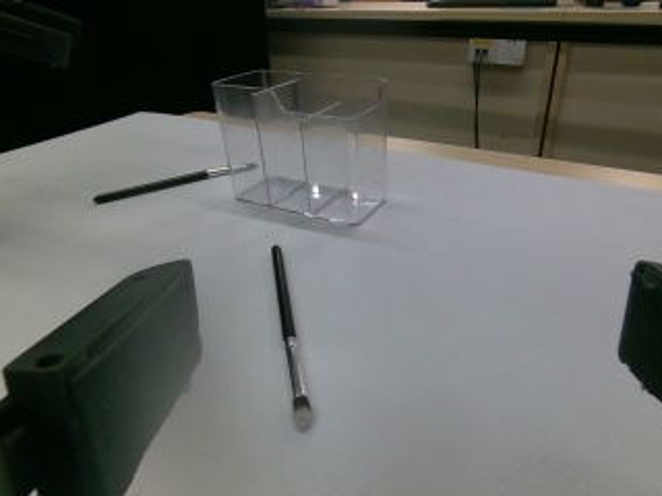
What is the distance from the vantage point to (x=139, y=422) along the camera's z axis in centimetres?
7.0

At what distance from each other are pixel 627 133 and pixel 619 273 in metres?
1.27

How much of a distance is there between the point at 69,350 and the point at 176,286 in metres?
0.02

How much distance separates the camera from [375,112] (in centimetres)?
32.6

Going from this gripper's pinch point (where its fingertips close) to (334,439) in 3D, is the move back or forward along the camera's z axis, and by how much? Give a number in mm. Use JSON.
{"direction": "forward", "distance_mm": 79}

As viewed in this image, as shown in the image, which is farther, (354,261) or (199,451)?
(354,261)

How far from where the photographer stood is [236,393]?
0.22 m

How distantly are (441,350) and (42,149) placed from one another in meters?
0.56

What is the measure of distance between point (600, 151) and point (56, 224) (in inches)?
56.96

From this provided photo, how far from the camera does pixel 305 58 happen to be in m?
1.68

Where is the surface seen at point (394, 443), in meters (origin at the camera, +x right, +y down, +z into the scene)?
(0.027, 0.082, 0.186)

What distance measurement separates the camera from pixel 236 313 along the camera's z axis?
0.885ft

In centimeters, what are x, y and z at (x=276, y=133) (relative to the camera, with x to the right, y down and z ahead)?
(-4.0, -8.7, 34.2)

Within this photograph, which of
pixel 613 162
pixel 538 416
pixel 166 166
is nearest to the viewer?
pixel 538 416

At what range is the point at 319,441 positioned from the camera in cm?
19.1

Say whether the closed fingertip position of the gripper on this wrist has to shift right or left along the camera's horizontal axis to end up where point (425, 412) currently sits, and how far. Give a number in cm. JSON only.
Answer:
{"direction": "right", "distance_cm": 2.4}

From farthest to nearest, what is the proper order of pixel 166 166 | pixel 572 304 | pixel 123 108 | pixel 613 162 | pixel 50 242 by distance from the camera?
pixel 613 162 → pixel 123 108 → pixel 166 166 → pixel 50 242 → pixel 572 304

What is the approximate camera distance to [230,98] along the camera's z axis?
35.1cm

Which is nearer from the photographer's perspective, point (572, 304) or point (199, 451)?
point (199, 451)

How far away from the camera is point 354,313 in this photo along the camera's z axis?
261 millimetres

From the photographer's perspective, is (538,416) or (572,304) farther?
(572,304)

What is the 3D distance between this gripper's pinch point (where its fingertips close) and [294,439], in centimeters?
11.6

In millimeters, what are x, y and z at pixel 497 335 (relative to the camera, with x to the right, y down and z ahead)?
(90, 47, 235)

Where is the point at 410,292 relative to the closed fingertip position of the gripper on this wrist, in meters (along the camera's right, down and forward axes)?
(0.031, 0.021, 0.162)

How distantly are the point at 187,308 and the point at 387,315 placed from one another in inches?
7.33

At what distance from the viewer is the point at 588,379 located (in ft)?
0.67

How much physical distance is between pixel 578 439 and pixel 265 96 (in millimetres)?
286
